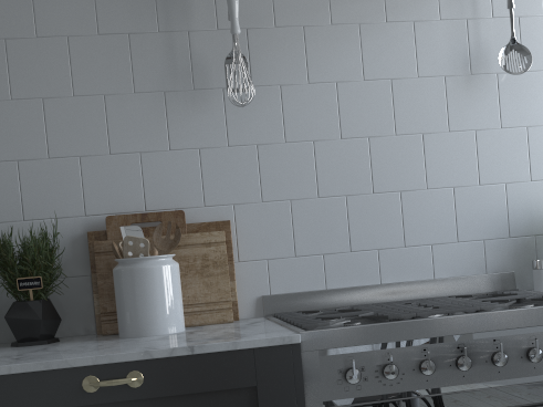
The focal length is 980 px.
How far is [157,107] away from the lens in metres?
2.84

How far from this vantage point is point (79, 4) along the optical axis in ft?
9.26

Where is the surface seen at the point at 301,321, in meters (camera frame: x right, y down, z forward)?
(0.07, 0.29, 2.44)

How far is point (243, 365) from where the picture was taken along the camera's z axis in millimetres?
2219

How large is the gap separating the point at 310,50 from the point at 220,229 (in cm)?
59

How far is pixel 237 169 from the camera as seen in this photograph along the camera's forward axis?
2.86 metres

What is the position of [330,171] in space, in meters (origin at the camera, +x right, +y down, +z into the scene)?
(0.17, -0.09, 2.90)

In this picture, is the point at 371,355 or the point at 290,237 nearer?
the point at 371,355

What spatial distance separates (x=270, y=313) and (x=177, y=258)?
0.32 m

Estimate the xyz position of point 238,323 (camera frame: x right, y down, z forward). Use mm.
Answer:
(-92, 332, 2705)

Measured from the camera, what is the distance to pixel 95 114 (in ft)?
9.23

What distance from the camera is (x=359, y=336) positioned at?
227 centimetres

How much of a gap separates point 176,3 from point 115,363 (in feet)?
3.76

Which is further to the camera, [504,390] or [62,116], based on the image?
[62,116]

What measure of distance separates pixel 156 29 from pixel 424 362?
1240 millimetres

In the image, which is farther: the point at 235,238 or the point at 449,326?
the point at 235,238

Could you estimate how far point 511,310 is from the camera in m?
2.33

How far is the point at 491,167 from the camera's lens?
2.97 m

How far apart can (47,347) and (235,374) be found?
1.81ft

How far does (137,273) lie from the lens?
2540 mm

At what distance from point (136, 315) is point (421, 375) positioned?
29.8 inches
